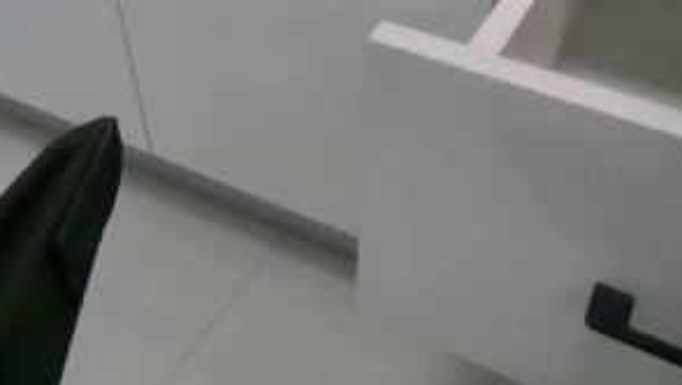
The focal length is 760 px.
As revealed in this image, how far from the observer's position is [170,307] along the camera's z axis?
33.45 inches

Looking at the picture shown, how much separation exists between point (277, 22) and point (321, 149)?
13.6cm

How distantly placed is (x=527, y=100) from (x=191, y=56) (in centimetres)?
50.1

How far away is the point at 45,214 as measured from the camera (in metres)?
0.10

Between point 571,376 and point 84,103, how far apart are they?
669mm

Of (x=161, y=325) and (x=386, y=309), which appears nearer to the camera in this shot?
(x=386, y=309)

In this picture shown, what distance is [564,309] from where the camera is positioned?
39.4 cm

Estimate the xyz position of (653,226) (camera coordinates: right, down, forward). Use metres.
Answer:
(0.140, 0.015, 0.330)

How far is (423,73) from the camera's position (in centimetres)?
34.0

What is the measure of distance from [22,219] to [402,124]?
0.907ft

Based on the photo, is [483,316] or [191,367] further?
[191,367]

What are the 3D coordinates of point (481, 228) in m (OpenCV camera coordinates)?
(0.074, 0.019, 0.385)

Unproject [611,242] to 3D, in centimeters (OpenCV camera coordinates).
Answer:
(12.8, 2.4, 34.8)

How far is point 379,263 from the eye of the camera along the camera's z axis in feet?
1.45

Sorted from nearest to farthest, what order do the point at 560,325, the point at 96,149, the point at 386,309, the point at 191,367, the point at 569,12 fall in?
the point at 96,149
the point at 560,325
the point at 386,309
the point at 569,12
the point at 191,367

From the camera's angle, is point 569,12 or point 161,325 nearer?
point 569,12

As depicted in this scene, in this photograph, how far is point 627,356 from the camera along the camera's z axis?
39.2 cm

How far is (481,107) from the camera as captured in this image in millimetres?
335

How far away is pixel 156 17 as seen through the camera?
0.74 meters

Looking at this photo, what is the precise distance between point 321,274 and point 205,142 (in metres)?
0.20

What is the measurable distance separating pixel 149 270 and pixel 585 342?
23.50 inches

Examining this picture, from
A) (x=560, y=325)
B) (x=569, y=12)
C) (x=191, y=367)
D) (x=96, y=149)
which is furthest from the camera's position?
(x=191, y=367)

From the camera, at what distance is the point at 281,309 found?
84.5 cm
